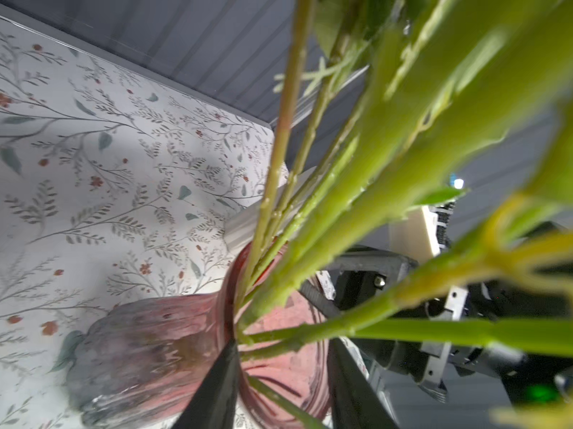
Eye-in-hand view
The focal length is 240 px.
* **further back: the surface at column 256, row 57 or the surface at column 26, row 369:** surface at column 256, row 57
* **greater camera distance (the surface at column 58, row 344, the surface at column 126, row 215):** surface at column 126, row 215
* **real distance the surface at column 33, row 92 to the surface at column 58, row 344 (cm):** 25.8
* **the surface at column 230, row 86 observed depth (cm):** 57.4
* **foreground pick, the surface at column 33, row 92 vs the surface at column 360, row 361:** surface at column 33, row 92
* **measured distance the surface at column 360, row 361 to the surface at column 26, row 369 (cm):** 62.6
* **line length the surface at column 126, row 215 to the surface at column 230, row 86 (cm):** 40.3
